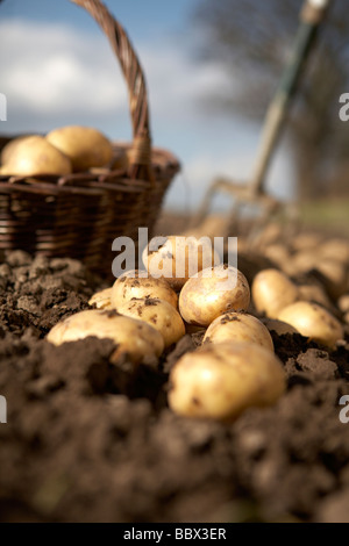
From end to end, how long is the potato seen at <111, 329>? 3.5 in.
